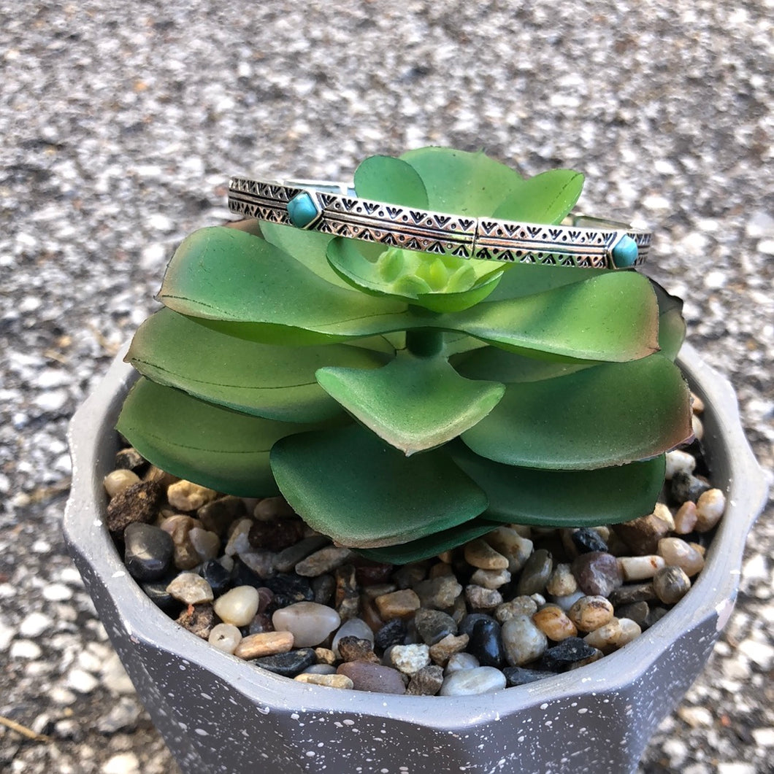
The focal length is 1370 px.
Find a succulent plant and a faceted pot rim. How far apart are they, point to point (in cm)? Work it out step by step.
Succulent plant: at (412, 372), depth: about 23.1 cm
Faceted pot rim: at (410, 707), depth: about 21.2 cm
Offset across the image: about 5.2 cm
Depth offset = 23.1 - 21.2 = 1.9 cm
Total distance = sqrt(offset across the image^2 + depth offset^2) = sqrt(5.2^2 + 1.9^2) = 5.5 cm
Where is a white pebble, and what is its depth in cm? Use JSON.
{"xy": [238, 605], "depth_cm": 24.4}
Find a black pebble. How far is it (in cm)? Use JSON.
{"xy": [288, 662], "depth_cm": 23.4}
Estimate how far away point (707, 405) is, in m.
0.264
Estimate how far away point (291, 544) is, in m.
0.255
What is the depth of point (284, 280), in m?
0.238
